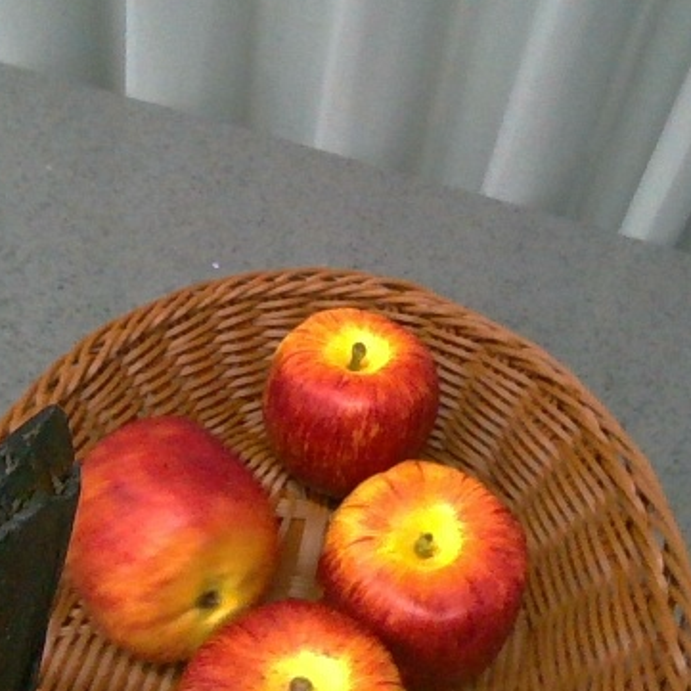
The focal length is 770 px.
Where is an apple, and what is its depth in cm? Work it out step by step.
Pixel: (351, 395)
Edges: (271, 437), (427, 348)
Apparent size = √((427 − 271)² + (437 − 348)²) = 180 px
Actual size ≈ 7.1 cm
Depth = focal length × actual size / apparent size = 770 × 7.1 / 180 = 30.4 cm
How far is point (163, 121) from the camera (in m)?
0.625
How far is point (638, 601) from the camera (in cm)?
25.0
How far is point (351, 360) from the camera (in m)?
0.297
